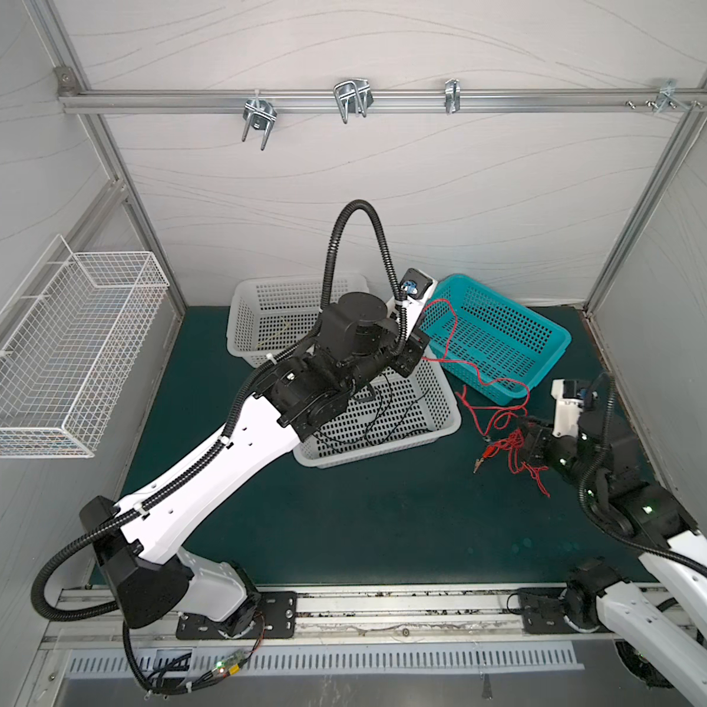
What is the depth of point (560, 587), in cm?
77.9
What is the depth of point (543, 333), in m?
1.091
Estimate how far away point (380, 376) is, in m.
0.550
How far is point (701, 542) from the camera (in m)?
0.501
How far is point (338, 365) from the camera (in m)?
0.487
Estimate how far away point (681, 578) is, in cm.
48.1
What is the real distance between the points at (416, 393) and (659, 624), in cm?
60.8
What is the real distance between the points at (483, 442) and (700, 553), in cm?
38.6
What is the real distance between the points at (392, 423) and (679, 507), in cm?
57.8
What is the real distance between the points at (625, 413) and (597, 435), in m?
0.577
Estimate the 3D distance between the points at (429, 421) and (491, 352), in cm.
28.6
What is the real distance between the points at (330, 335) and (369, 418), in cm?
56.8
